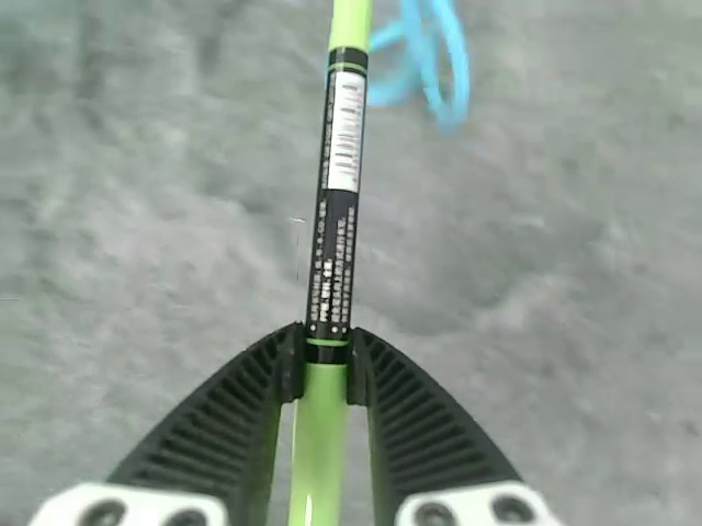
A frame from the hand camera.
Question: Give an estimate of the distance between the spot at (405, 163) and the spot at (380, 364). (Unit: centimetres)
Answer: 11.0 cm

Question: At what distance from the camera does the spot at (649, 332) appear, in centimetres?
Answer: 22.3 cm

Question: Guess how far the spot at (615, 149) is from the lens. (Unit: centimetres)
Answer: 21.0 cm

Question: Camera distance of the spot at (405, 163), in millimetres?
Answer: 205 mm

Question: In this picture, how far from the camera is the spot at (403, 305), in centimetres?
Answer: 21.4 cm

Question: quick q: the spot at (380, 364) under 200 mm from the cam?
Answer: yes

